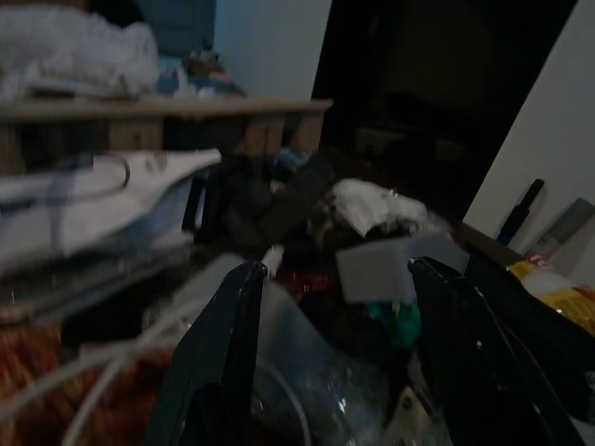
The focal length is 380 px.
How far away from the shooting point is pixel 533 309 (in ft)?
1.132

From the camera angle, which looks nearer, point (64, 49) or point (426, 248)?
point (426, 248)

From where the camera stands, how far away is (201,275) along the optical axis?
230 millimetres

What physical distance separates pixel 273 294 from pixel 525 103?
0.791m

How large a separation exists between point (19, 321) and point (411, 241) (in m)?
0.205

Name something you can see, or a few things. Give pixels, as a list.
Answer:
- small grey card (394, 270)

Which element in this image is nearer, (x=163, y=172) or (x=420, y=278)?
(x=420, y=278)

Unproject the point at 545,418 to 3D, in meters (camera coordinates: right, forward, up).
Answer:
(0.039, 0.061, -0.032)

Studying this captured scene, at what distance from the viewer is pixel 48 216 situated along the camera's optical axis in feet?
0.823

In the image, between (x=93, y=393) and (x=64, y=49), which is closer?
(x=93, y=393)

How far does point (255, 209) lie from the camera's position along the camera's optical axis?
273mm

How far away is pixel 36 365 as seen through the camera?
160 mm

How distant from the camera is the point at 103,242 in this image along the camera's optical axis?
27.4cm

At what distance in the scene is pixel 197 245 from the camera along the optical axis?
12.31 inches

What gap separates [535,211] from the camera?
80.0 centimetres

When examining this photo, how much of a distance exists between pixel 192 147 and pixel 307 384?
22.7cm

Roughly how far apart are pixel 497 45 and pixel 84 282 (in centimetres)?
93.7

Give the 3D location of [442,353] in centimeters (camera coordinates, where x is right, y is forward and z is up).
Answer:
(3.3, 9.0, -3.1)
